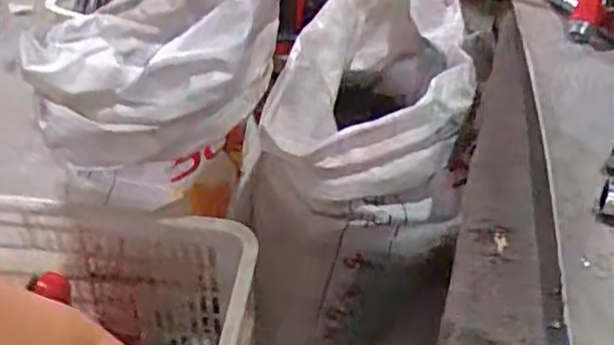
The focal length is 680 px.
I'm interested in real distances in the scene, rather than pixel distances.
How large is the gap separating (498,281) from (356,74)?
2.294 feet

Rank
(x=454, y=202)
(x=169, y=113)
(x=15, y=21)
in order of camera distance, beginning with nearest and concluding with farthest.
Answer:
(x=169, y=113) < (x=454, y=202) < (x=15, y=21)

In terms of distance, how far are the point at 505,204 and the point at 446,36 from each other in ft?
1.588

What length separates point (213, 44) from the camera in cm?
76.9

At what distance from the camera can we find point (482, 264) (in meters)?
0.465

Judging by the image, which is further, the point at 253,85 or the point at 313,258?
the point at 313,258

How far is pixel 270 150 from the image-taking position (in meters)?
0.863

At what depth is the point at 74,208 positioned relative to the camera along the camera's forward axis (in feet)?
2.961

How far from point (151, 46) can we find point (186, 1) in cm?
9.0

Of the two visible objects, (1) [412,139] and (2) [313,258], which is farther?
(2) [313,258]

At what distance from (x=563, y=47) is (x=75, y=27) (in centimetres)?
64.0

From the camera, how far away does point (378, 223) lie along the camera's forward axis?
83.3 centimetres

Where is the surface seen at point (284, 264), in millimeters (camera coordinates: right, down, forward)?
(-31, 131, 974)

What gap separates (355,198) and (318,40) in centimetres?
27.4

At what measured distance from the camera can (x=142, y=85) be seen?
76.4 cm

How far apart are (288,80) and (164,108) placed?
0.843ft

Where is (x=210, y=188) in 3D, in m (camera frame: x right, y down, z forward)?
(-0.134, 0.023, 0.966)

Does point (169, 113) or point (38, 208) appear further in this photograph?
point (38, 208)

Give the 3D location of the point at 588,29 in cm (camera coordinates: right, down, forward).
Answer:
(29.6, -15.0, 69.8)

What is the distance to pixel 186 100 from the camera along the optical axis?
75.7 centimetres

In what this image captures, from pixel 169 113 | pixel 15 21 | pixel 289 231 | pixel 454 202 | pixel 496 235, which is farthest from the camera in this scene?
pixel 15 21

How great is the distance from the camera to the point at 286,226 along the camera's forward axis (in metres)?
0.930

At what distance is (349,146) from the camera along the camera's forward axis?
79.9cm
